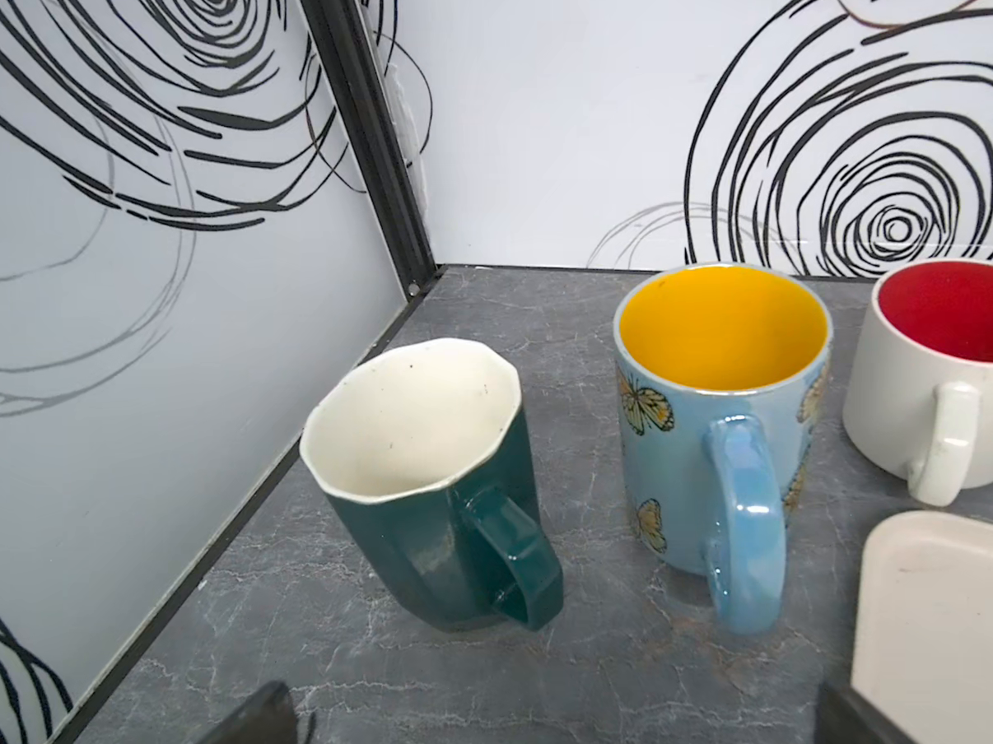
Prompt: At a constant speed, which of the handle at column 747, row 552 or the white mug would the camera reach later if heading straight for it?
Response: The white mug

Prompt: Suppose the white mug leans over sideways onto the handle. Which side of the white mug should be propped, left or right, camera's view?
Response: Left

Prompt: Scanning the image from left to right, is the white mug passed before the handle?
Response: No

